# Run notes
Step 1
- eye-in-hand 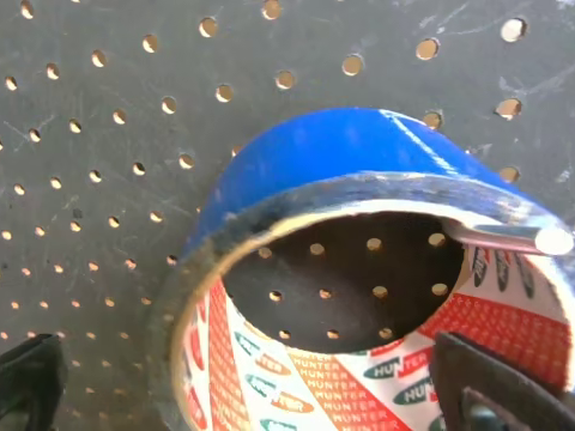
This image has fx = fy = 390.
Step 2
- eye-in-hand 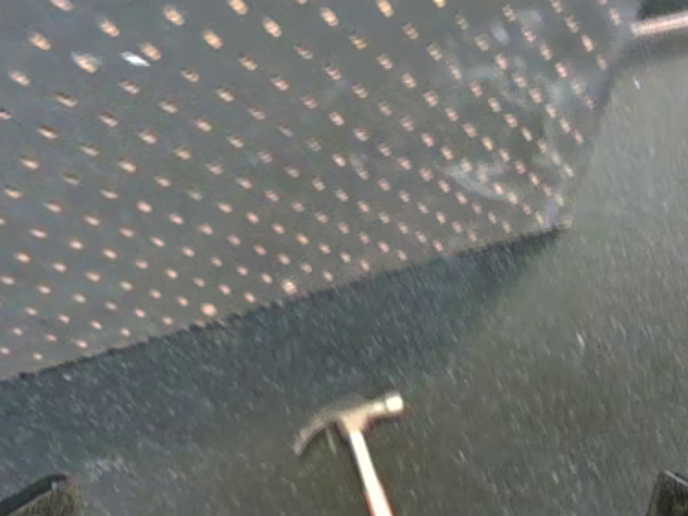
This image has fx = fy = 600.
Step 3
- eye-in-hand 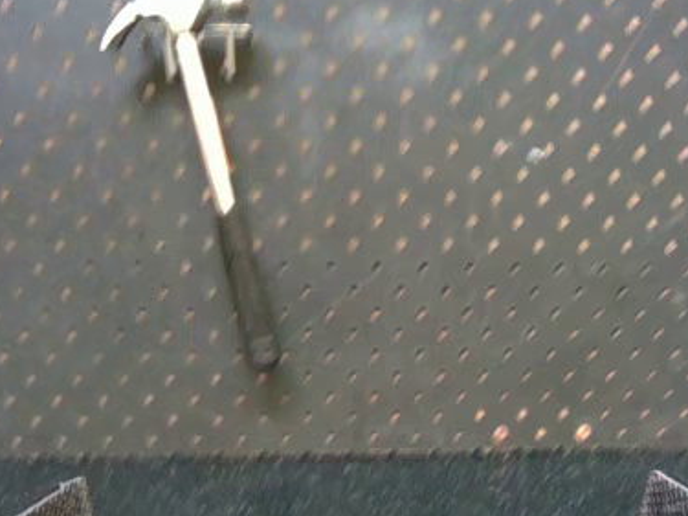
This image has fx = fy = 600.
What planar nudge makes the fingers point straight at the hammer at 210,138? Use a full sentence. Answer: The planar move that aligns the end effector with the hammer at 210,138 is 3.2 inches to the left and 0.2 inches up.
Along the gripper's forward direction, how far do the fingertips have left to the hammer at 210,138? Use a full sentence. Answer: Along the tool axis, the hammer at 210,138 sits beyond the tool tip by 8.7 inches.
